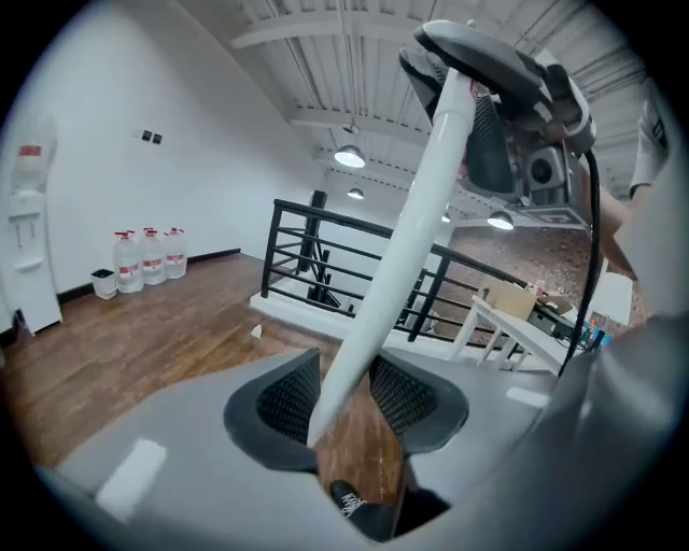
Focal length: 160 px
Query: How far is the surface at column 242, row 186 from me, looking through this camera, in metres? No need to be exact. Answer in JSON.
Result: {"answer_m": 2.16}
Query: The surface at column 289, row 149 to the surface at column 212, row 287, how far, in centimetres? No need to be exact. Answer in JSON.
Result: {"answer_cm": 309}
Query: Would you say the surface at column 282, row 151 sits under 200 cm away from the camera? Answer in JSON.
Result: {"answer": false}
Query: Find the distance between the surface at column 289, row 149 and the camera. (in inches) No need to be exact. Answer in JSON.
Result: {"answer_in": 111}
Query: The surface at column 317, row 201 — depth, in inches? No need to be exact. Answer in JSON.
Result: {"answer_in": 86}
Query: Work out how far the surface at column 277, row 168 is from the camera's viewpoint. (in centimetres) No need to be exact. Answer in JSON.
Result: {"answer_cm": 279}
